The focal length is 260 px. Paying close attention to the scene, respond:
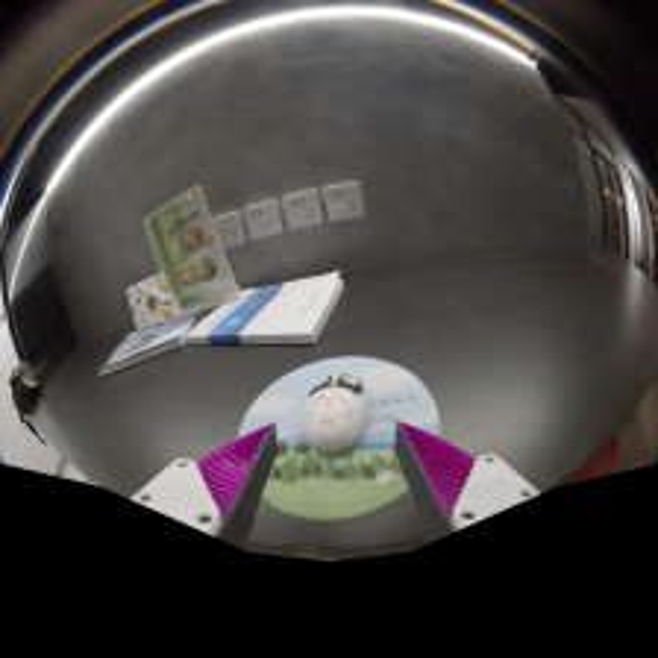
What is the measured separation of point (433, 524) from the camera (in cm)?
7.0

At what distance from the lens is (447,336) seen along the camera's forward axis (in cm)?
35.0

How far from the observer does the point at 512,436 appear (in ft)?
0.60

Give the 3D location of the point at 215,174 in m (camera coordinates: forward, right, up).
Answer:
(0.537, -0.298, 0.403)

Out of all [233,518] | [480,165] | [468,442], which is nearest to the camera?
[233,518]

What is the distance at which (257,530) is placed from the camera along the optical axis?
0.16 meters

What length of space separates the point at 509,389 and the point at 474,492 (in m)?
0.22

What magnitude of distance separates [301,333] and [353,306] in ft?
0.46

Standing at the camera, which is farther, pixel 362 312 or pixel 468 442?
pixel 362 312

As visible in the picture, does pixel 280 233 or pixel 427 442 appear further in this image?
pixel 280 233

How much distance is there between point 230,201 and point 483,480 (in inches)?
28.03

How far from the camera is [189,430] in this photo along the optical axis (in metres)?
0.28

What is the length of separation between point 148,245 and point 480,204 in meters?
0.98

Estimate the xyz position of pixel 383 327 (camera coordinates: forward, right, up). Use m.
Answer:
(0.408, 0.087, 0.001)

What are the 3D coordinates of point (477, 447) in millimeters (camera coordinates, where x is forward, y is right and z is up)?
(189, 136, -110)

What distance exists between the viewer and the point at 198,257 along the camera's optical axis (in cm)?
57.4

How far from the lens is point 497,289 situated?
438 mm

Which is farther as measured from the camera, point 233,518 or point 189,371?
point 189,371

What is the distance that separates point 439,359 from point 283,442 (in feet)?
0.71

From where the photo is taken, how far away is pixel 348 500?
179 mm

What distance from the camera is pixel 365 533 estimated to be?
0.15m

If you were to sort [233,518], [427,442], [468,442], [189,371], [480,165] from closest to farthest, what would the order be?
[233,518] → [427,442] → [468,442] → [189,371] → [480,165]

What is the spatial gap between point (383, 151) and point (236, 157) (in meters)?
0.37
